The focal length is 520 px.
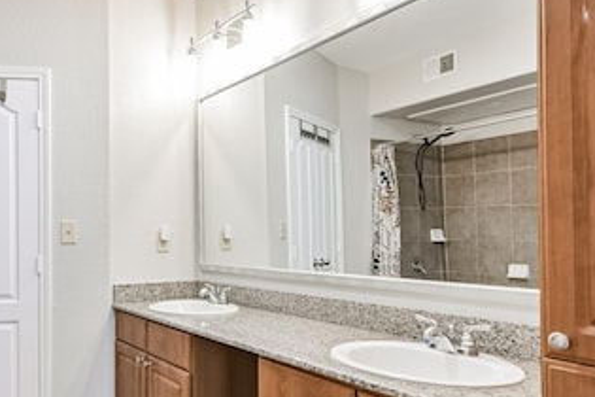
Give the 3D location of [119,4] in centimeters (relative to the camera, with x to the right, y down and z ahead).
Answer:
(-105, -113, 298)

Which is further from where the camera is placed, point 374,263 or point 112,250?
point 112,250

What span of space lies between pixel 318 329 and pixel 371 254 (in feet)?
1.19

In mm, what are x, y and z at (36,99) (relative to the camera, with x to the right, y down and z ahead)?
(-1473, -563, 2751)

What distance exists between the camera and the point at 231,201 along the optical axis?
9.55 ft

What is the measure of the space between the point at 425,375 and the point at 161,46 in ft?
7.82

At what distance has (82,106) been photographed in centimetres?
284

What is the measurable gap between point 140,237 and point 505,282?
6.44ft

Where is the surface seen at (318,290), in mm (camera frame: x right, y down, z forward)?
(71, 409, 2361)

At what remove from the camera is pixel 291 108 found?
2.57 m

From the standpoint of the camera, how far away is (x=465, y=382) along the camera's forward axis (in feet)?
4.87

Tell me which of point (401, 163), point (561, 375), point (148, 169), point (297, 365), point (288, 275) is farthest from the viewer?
point (148, 169)

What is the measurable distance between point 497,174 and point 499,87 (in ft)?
0.88

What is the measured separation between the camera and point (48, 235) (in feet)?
8.91

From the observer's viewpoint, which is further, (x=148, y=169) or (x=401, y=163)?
(x=148, y=169)

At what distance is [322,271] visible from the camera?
2340 millimetres

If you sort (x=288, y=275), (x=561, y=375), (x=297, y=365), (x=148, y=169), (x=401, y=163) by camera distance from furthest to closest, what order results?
1. (x=148, y=169)
2. (x=288, y=275)
3. (x=401, y=163)
4. (x=297, y=365)
5. (x=561, y=375)

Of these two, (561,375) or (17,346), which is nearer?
(561,375)

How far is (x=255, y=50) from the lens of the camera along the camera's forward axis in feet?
9.18

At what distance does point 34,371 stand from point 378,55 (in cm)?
236

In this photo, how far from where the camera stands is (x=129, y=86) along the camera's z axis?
2.99 meters

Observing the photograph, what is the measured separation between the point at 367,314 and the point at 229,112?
4.60 ft

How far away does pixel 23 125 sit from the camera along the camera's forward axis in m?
2.72
